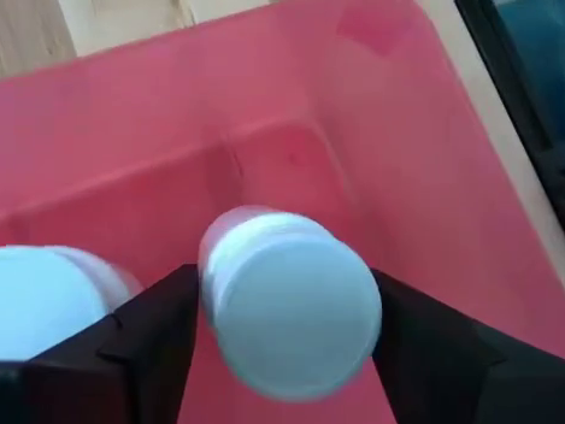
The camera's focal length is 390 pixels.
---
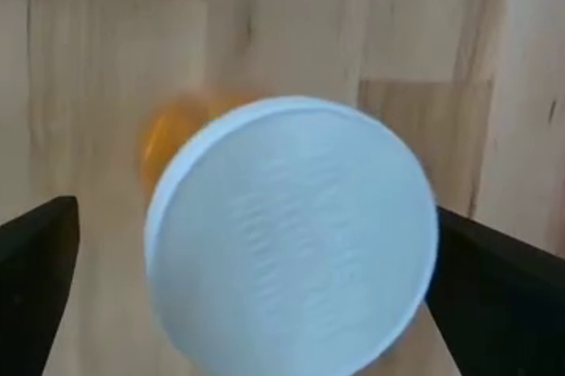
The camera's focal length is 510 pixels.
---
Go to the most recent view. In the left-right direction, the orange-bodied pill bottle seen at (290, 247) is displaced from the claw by 2 mm right.
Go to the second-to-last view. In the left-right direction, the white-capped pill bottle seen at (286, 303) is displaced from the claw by 3 mm left.
